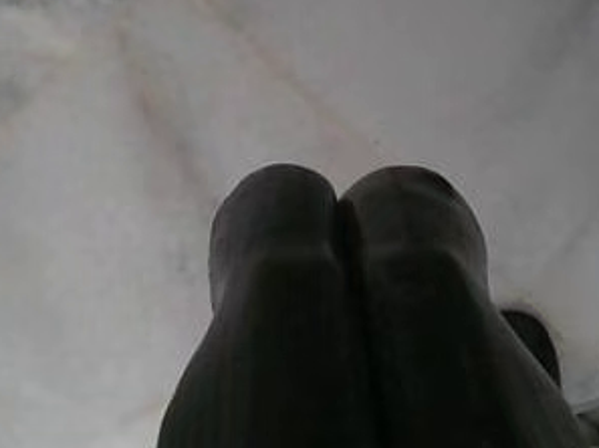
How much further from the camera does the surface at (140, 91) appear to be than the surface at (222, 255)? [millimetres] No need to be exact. approx. 573 mm
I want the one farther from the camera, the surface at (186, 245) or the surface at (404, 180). the surface at (186, 245)
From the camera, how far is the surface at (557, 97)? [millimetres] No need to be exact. approx. 625 mm
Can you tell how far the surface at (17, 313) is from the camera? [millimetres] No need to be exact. approx. 678 mm
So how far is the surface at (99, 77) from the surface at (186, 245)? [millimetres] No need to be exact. approx. 155 mm
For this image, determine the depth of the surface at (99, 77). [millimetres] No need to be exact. approx. 670 mm
